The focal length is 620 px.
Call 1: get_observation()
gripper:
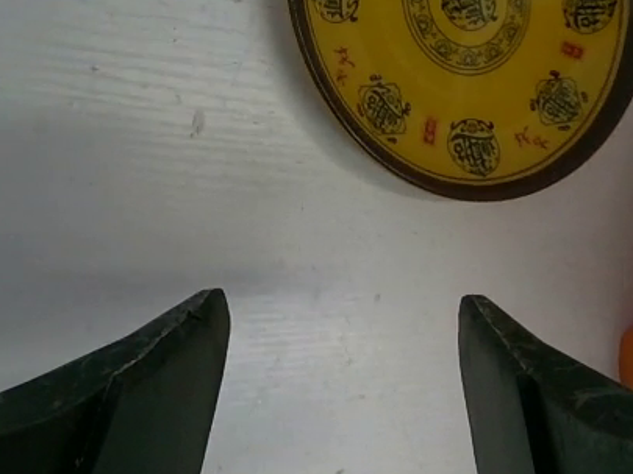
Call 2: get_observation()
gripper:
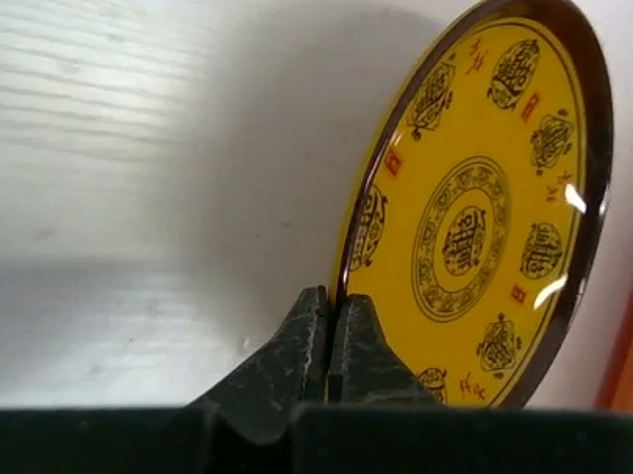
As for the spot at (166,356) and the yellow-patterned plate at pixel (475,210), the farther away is the yellow-patterned plate at pixel (475,210).
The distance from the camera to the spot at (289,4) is 18.1 cm.
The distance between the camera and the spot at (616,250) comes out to 30.1 cm.
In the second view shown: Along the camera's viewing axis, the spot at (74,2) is 14.6 cm out.
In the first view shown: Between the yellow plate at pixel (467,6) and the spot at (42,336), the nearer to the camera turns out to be the spot at (42,336).
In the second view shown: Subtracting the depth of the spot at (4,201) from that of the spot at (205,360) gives 3.6 cm.
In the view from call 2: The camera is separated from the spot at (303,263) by 19.8 cm.
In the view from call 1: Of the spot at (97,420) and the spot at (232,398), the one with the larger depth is the spot at (232,398).
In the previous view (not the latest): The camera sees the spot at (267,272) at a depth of 21.8 cm.
